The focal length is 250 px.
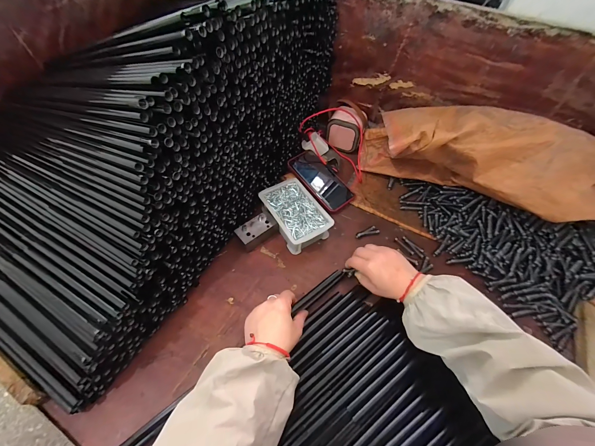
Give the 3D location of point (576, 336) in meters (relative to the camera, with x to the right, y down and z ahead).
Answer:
(0.465, 0.189, 0.420)

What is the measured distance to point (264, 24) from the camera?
385 mm

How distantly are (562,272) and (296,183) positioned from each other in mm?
516

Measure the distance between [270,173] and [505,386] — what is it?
494 mm

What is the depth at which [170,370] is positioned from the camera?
0.38 meters

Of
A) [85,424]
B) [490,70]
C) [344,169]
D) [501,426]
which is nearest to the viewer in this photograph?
[501,426]

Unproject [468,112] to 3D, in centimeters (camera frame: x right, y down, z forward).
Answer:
(30.6, -19.8, 45.1)

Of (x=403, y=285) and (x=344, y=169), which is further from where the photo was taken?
(x=344, y=169)

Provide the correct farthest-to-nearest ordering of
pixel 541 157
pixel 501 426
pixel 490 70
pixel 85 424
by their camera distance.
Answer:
pixel 490 70
pixel 541 157
pixel 85 424
pixel 501 426

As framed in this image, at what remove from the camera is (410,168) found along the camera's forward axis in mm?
577

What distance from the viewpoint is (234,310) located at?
0.43 m

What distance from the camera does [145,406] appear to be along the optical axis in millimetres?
361

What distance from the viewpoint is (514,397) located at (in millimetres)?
266

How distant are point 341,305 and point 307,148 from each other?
0.38m

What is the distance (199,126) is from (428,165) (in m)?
0.48

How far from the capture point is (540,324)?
0.44m

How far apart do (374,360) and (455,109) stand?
0.49 m

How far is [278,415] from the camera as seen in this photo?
299 millimetres

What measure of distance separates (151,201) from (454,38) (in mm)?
588

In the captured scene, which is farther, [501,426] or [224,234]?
[224,234]

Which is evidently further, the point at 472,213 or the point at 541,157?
the point at 472,213

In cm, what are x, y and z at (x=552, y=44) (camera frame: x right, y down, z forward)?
(41.4, -29.0, 40.9)

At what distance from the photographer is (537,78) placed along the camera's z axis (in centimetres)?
44.7
